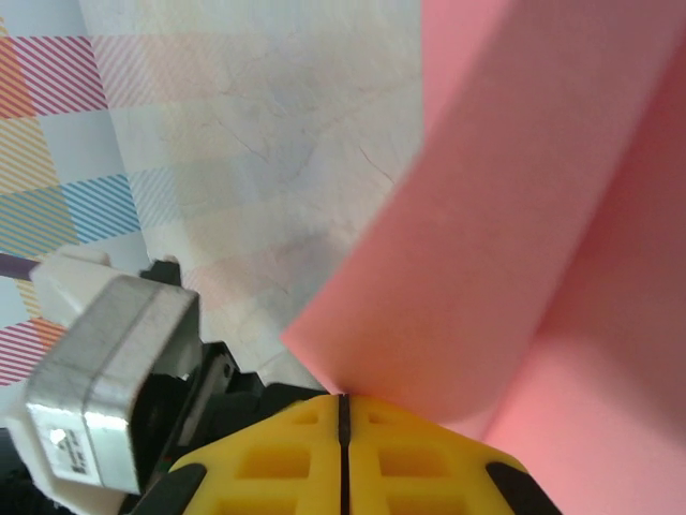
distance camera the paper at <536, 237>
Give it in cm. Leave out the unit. 9.1
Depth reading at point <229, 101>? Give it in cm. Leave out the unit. 20.9
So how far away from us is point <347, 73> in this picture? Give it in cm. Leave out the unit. 13.1
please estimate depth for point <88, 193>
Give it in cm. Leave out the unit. 57.7
